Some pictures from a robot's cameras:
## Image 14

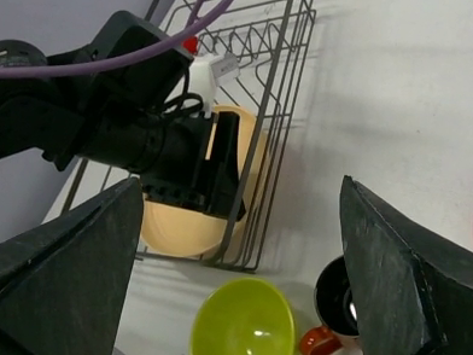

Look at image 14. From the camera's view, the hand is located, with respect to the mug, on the left.
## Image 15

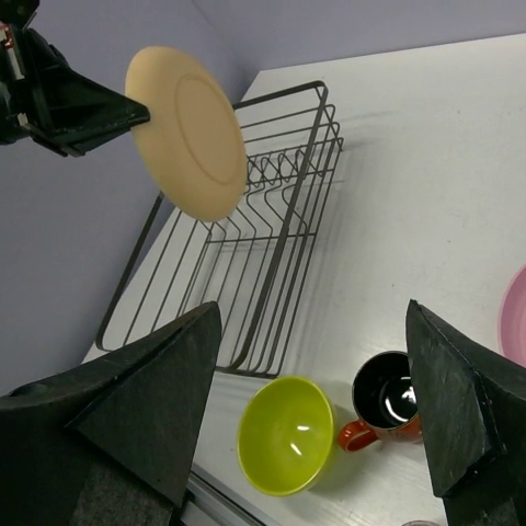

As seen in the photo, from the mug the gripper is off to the left.
